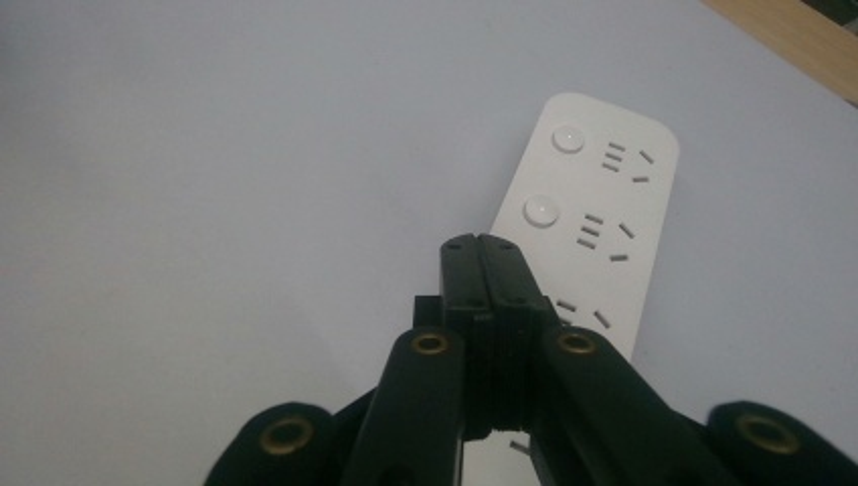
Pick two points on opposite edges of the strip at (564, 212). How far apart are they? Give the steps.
Actual size ≈ 6.5 cm
Edge pixels: (507, 193), (656, 243)
Size in the image = √((656 − 507)² + (243 − 193)²) = 157 px
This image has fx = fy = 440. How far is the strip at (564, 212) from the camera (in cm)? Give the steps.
Depth = focal length × actual size ÷ size in the image = 440 × 6.5 ÷ 157 = 18.2 cm
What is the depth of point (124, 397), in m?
0.17
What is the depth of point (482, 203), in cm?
22.3
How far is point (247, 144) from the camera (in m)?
0.23
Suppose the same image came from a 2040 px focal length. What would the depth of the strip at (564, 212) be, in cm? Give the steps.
Depth = focal length × actual size ÷ size in the image = 2040 × 6.5 ÷ 157 = 84.5 cm
